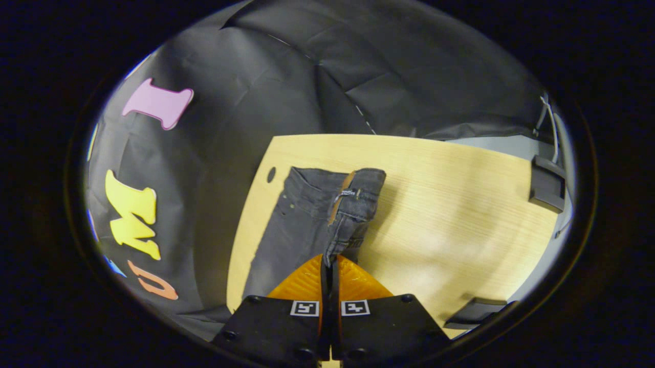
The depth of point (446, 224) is 15.0 centimetres.
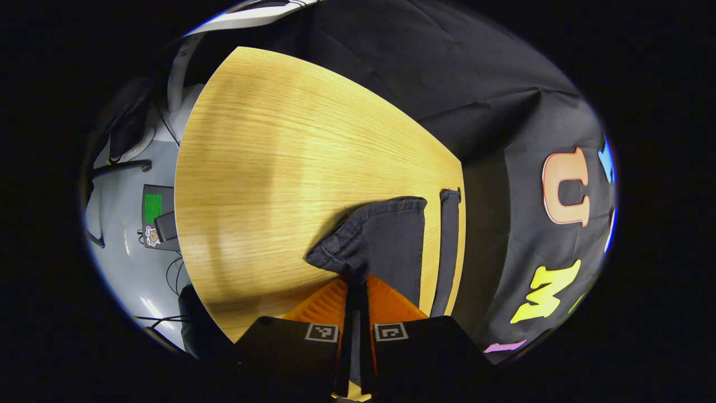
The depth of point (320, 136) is 12.9 centimetres.
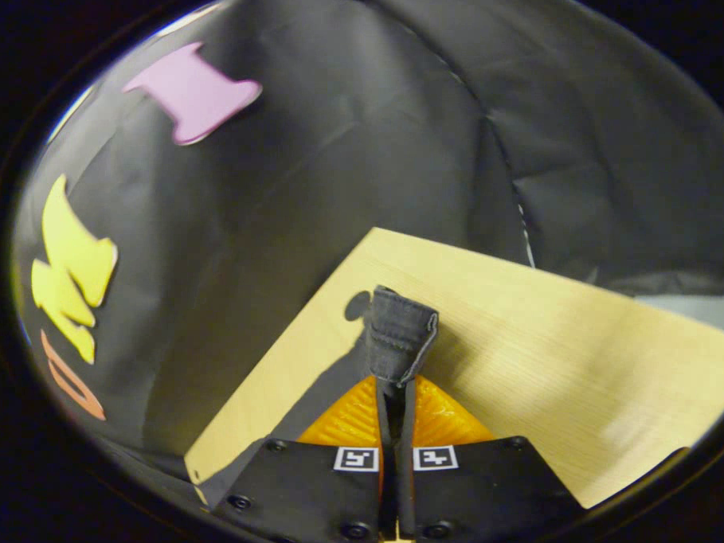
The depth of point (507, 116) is 43.5 centimetres.
